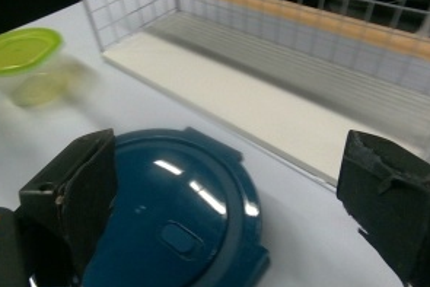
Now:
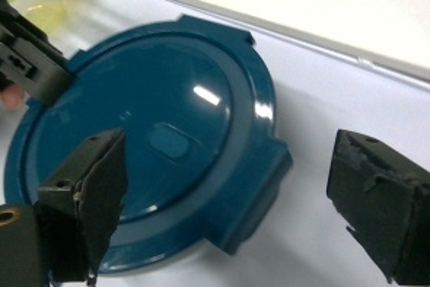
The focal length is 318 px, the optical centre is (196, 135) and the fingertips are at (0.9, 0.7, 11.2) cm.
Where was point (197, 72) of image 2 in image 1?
[200, 180]
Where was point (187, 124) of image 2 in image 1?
[192, 225]
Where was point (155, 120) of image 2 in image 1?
[166, 217]
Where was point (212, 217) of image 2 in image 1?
out of view
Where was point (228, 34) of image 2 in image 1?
[225, 151]
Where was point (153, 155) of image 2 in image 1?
[163, 247]
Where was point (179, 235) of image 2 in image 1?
out of view
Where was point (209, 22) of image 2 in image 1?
[210, 138]
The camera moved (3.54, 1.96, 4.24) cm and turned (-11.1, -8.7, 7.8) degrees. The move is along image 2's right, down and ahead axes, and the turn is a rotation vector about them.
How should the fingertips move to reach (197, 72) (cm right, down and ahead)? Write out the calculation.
In image 1: (200, 180)
Lens distortion: small
Corrected for the turn = (200, 180) rotated by (11.1, 8.7, -7.8) degrees = (250, 114)
Shift in x = 250 - 197 = 53 px
Pixels from centre = 250 - 196 = 54 px
Depth = (focal length * move right - pixels from centre * move ahead) / shift = (318 * 3.54 - 54 * 4.24) / 53 = (1125.72 - 228.96) / 53 = 896.76 / 53 = 16.9 cm
Right of the camera = (x - centre x) * depth / focal length = (197 - 196) * 16.9 / 318 = 0.1 cm
Down from the camera = (y - centre y) * depth / focal length = (72 - 135) * 16.9 / 318 = -3.3 cm
From the fingertips = (right, down, depth) - fingertips = (0.1, -3.3, 16.9) - (0.9, 0.7, 11.2) = (-0.8, -4.0, 5.7) cm
Would the fingertips close on that exact spot? no
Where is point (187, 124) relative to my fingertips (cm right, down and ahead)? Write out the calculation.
In image 1: (192, 225)
Lens distortion: small
Corrected for the turn = (192, 225) rotated by (11.1, 8.7, -7.8) degrees = (248, 158)
Shift in x = 248 - 187 = 61 px
Pixels from centre = 248 - 196 = 52 px
Depth = (focal length * move right - pixels from centre * move ahead) / shift = (318 * 3.54 - 52 * 4.24) / 61 = (1125.72 - 220.48) / 61 = 905.24 / 61 = 14.8 cm
Right of the camera = (x - centre x) * depth / focal length = (187 - 196) * 14.8 / 318 = -0.4 cm
Down from the camera = (y - centre y) * depth / focal length = (124 - 135) * 14.8 / 318 = -0.5 cm
From the fingertips = (right, down, depth) - fingertips = (-0.4, -0.5, 14.8) - (0.9, 0.7, 11.2) = (-1.3, -1.2, 3.6) cm
Would the fingertips close on that exact spot? no
